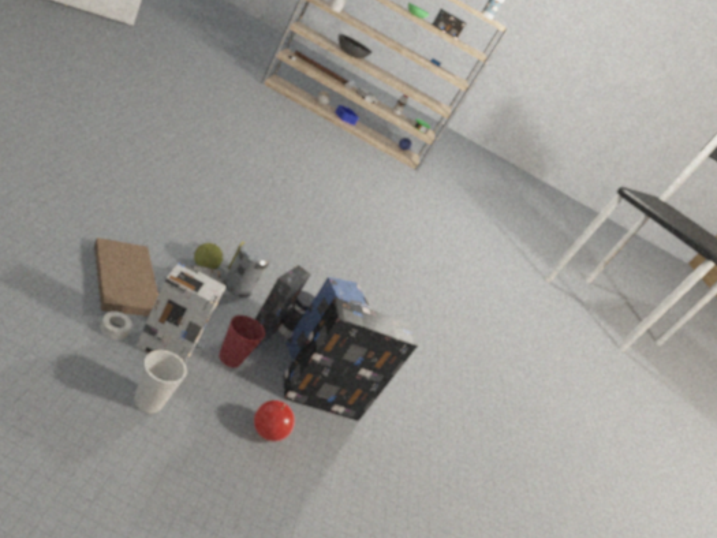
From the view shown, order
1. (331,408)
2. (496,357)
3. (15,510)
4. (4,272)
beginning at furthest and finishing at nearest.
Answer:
(496,357)
(331,408)
(4,272)
(15,510)

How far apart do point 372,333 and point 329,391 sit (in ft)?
0.53

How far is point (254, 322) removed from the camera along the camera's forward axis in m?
1.12

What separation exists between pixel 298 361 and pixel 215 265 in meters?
0.33

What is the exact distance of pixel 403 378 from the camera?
54.77 inches

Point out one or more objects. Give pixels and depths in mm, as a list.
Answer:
- cup (236, 344): 1074 mm
- box (348, 359): 1085 mm

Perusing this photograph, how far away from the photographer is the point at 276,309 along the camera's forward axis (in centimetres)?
114.4

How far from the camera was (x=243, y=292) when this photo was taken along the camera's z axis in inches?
51.05

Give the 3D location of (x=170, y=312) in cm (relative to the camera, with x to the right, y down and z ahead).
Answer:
(-32.9, 7.6, 98.2)

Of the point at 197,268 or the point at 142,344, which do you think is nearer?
the point at 142,344

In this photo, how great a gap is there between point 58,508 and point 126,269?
52.0cm

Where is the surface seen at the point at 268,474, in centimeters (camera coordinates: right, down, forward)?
(-15.2, 34.6, 96.5)

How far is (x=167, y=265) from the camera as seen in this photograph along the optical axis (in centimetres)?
125.8

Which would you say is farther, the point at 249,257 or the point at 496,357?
the point at 496,357

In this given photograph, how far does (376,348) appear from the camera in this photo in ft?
3.54

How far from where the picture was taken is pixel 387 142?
289.5 centimetres

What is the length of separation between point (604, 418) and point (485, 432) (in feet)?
1.81

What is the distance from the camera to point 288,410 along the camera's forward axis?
3.326ft
